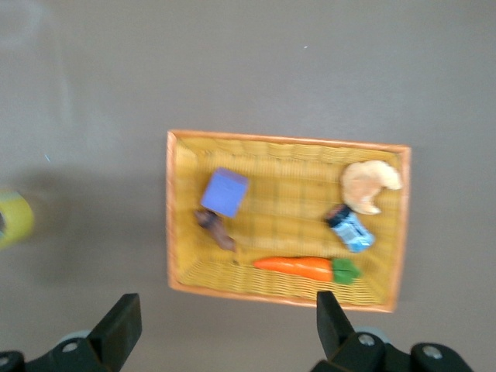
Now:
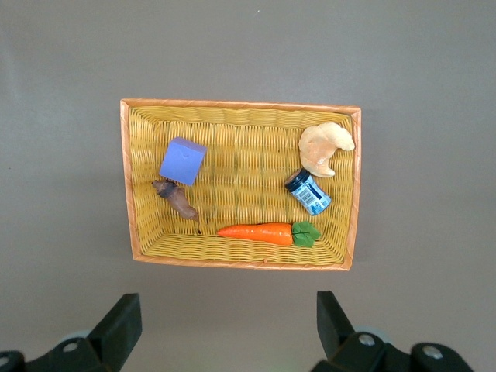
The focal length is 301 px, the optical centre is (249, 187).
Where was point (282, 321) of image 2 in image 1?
[315, 359]
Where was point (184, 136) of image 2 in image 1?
[227, 167]
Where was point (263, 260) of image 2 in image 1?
[299, 296]
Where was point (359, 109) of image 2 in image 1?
[408, 148]
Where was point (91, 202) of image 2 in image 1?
[130, 226]
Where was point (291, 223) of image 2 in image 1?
[330, 259]
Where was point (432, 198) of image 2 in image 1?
[483, 241]
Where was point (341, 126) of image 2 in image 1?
[388, 165]
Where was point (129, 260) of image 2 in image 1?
[163, 286]
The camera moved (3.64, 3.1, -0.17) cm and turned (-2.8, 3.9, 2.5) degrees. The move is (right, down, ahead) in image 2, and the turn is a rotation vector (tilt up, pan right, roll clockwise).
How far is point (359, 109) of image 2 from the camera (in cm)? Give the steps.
Same point in image 1: (408, 148)
Lens distortion: small
Without the rotation = (408, 148) rotated by (2.8, -3.9, -2.5) degrees = (382, 128)
Disparity in x = 382 - 359 = 23 px
Pixels from centre = 382 - 249 = 133 px
Depth = (focal length · move right - pixels from centre · move ahead) / disparity = (301 · 3.64 - 133 · (-0.17)) / 23 = (1095.64 - (-22.61)) / 23 = 1118.25 / 23 = 48.6 cm
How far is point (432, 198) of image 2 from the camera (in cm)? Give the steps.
Same point in image 1: (483, 241)
Lens distortion: small
Without the rotation = (483, 241) rotated by (2.8, -3.9, -2.5) degrees = (452, 214)
Disparity in x = 452 - 432 = 20 px
Pixels from centre = 452 - 249 = 203 px
Depth = (focal length · move right - pixels from centre · move ahead) / disparity = (301 · 3.64 - 203 · (-0.17)) / 20 = (1095.64 - (-34.51)) / 20 = 1130.15 / 20 = 56.5 cm
